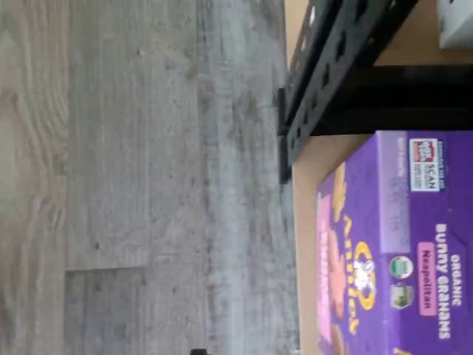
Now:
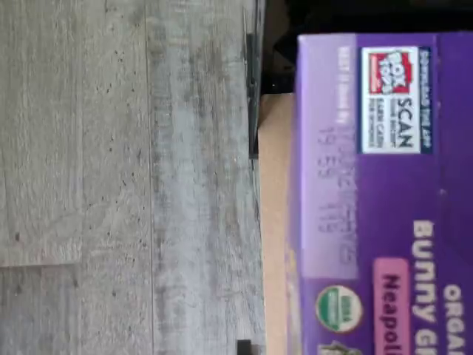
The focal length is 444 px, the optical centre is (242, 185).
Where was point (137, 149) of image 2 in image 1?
[192, 176]
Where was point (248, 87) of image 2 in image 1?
[280, 128]
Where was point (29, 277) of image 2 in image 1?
[106, 278]
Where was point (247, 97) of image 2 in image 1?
[277, 136]
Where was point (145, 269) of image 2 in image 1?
[199, 271]
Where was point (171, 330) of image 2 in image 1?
[219, 319]
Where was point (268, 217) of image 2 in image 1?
[301, 228]
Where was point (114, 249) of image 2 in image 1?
[174, 255]
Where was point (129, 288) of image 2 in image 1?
[186, 286]
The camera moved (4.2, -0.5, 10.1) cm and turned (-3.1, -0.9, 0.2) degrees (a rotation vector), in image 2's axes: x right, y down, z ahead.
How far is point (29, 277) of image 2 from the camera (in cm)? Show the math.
In image 1: (106, 278)
Lens distortion: small
Corrected for the turn = (106, 278) rotated by (3.1, 0.9, -0.2) degrees = (115, 253)
Parallax in x = 115 - 29 = 86 px
Pixels from centre = 115 - 242 = -127 px
Depth = (focal length * move right - pixels from centre * move ahead) / parallax = (444 * 4.2 - (-127) * 10.1) / 86 = (1864.8 - (-1282.7)) / 86 = 3147.5 / 86 = 36.6 cm
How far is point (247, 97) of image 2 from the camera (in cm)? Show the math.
In image 1: (277, 136)
Lens distortion: small
Corrected for the turn = (277, 136) rotated by (3.1, 0.9, -0.2) degrees = (284, 111)
Parallax in x = 284 - 247 = 37 px
Pixels from centre = 284 - 242 = 42 px
Depth = (focal length * move right - pixels from centre * move ahead) / parallax = (444 * 4.2 - 42 * 10.1) / 37 = (1864.8 - 424.2) / 37 = 1440.6 / 37 = 38.9 cm
